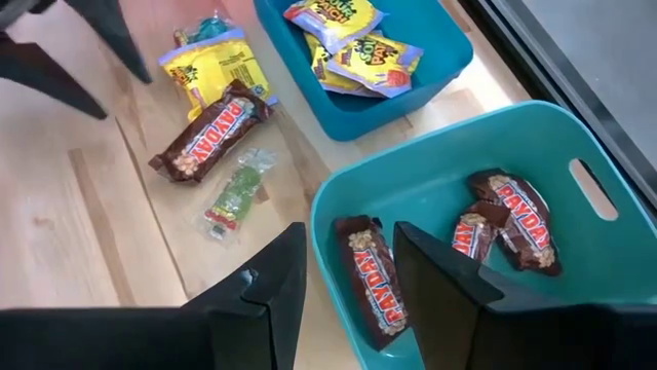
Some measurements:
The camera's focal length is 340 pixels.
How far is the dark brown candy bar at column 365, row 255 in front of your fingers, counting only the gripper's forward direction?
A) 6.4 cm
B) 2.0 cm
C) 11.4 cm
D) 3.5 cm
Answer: C
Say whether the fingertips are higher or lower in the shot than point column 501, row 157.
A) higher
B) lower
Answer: B
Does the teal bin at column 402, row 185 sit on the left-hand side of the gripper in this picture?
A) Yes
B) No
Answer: B
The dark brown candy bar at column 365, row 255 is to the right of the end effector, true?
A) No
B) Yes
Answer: B
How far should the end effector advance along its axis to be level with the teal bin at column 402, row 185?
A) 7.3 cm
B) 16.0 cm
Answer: B
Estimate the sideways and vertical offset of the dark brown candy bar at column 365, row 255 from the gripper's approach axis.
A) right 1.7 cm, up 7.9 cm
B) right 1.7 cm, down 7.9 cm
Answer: B
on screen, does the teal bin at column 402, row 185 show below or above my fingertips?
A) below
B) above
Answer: B
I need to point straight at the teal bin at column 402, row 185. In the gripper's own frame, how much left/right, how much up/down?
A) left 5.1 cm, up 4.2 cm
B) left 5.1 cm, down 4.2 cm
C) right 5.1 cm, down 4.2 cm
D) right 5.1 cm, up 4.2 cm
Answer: C
